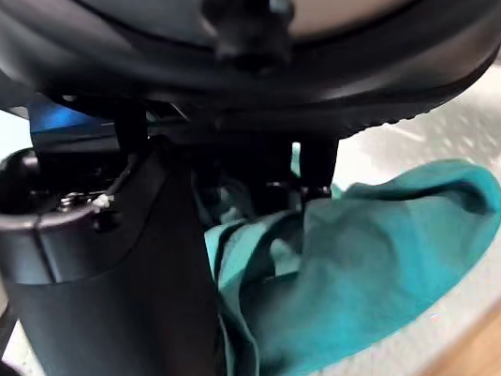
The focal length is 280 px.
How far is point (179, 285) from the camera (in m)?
0.073
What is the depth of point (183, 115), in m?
0.078
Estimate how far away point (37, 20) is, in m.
0.048
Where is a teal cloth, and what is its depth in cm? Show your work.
Location: (317, 283)
Edges: (335, 199), (378, 340)
Apparent size = sqrt((378 - 335)^2 + (340 - 199)^2) = 147 px
Real size: about 6.1 cm
Depth = focal length * real size / apparent size = 280 * 6.1 / 147 = 11.6 cm
